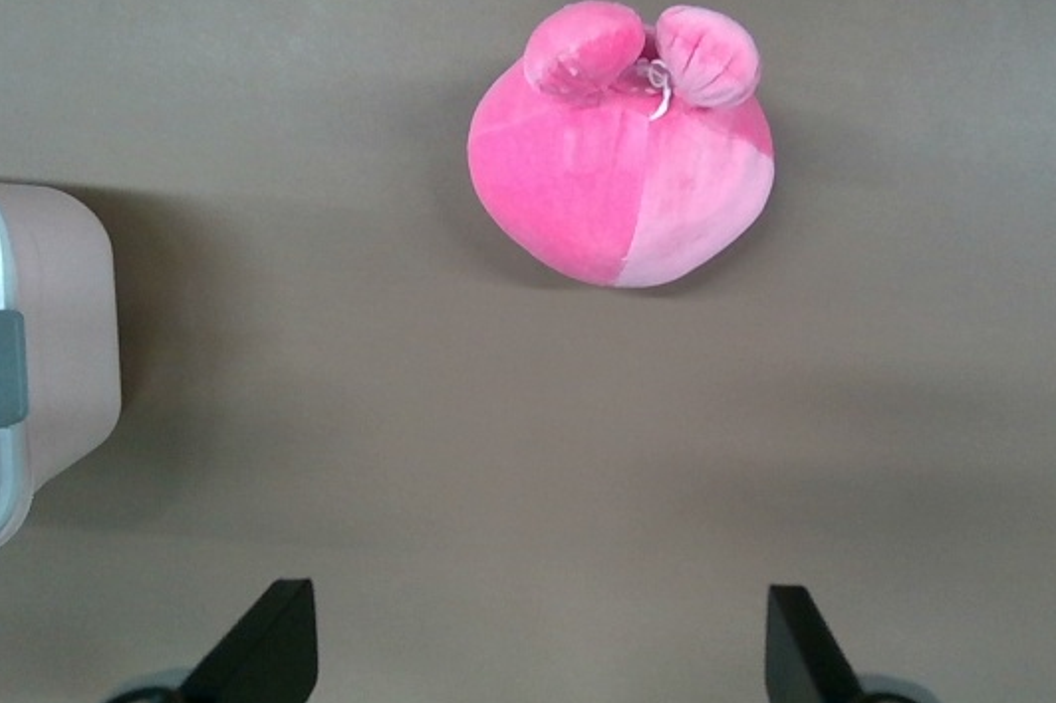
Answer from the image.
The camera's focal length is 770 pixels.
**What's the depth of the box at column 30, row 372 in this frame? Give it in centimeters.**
approximately 44.4 cm

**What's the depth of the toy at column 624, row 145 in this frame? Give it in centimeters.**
approximately 40.1 cm

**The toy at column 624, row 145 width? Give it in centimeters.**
approximately 17.5 cm

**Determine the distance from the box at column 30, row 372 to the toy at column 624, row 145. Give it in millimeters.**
approximately 368 mm

